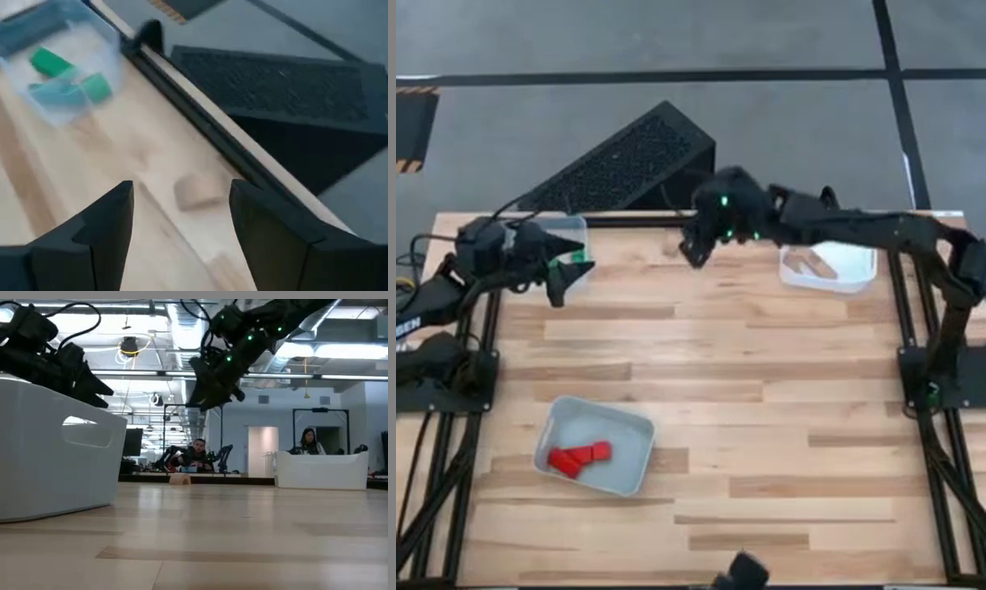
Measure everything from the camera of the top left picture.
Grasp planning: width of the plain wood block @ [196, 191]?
6 cm
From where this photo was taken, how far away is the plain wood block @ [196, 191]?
29 cm
